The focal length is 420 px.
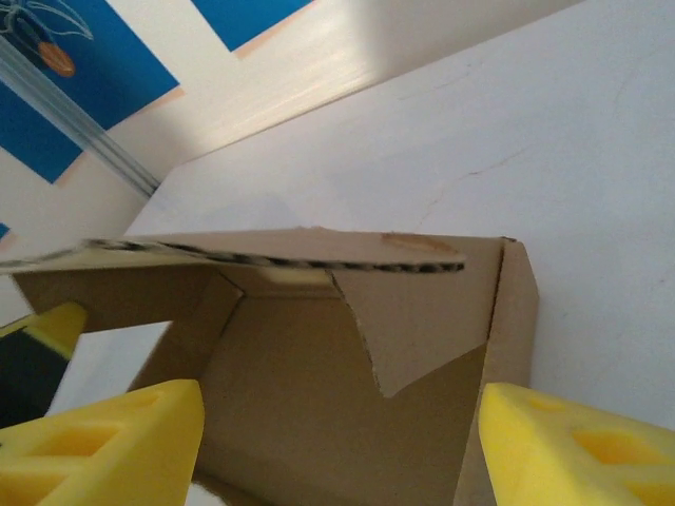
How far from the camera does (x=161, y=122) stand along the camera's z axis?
75.6 cm

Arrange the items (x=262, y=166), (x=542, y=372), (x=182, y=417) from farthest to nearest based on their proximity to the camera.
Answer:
1. (x=262, y=166)
2. (x=542, y=372)
3. (x=182, y=417)

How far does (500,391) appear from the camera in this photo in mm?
80

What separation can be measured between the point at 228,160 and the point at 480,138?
1.490 feet

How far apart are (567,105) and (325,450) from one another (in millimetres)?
322

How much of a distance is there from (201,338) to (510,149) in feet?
1.03

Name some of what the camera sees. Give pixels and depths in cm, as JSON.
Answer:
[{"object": "paper box", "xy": [306, 369], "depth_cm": 30.7}]

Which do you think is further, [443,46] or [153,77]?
[153,77]

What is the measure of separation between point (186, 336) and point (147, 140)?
584 millimetres

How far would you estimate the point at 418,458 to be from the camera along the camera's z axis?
0.22 meters

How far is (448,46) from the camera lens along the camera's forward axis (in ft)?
1.68

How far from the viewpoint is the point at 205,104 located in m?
0.69

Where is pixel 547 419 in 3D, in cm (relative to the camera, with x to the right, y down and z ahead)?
(3.5, 2.8, 6.8)

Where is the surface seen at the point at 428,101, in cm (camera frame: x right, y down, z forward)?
(10.4, -16.8, 46.0)

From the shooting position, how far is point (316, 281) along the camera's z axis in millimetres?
336

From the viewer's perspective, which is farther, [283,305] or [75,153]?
[75,153]

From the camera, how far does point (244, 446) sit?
0.29 metres

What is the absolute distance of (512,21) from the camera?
0.47 meters
